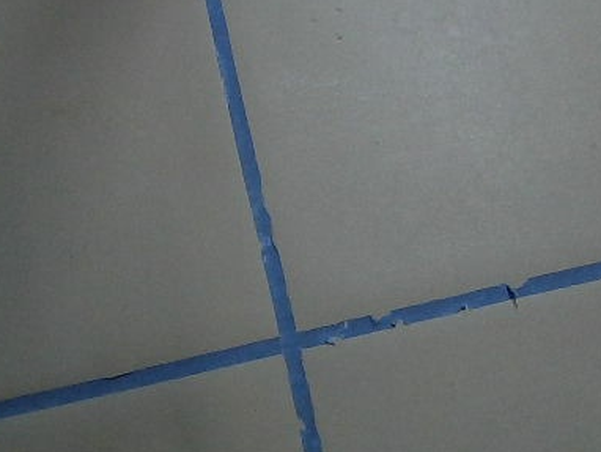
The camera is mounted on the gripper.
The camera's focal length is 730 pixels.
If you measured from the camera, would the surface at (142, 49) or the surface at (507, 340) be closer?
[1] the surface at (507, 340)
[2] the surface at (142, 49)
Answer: 1
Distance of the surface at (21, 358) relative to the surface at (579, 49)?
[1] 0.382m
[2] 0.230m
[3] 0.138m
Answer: 1
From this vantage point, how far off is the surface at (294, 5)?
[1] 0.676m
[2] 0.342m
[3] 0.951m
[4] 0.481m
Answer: 4
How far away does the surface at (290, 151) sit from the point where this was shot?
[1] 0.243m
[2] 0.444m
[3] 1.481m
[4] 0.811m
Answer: 2
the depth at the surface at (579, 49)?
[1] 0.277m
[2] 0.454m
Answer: 2
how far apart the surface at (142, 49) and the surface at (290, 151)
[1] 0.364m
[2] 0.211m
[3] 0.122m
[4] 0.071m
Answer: 3
